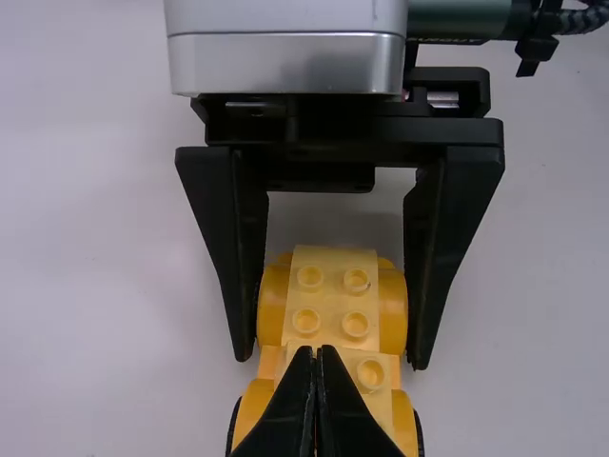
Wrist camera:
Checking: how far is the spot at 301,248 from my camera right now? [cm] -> About 14.6 cm.
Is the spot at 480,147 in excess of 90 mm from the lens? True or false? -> True.
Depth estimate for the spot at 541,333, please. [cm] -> About 16.1 cm.
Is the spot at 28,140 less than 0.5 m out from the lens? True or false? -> True.
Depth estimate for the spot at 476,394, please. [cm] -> About 14.7 cm.
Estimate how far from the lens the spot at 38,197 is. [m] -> About 0.211 m.
